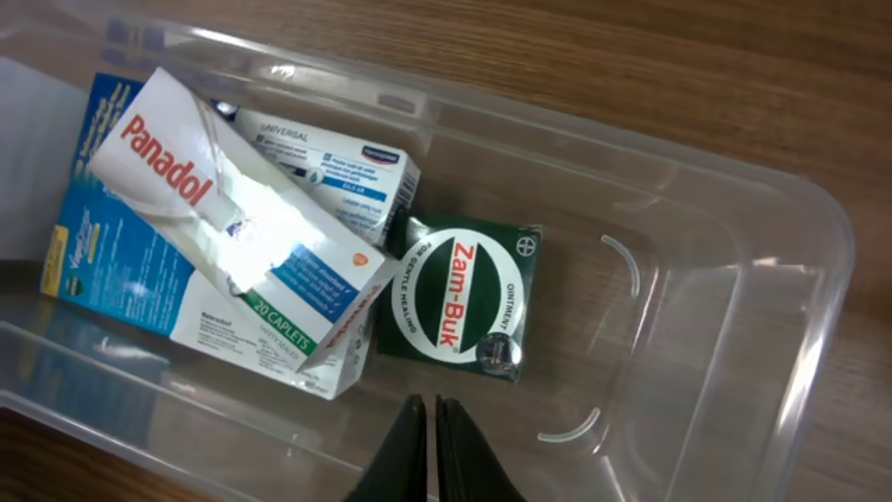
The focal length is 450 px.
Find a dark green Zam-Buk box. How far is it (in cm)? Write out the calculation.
Location: (456, 297)
Opposite edges: (444, 364), (468, 218)
Size in the image = sqrt((468 - 444)^2 + (364 - 218)^2) = 148 px
Physical size ≈ 6.2 cm
Depth = focal length * physical size / size in the image = 450 * 6.2 / 148 = 18.9 cm
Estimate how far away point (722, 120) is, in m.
0.207
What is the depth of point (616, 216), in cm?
21.2
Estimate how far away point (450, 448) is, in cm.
6.8
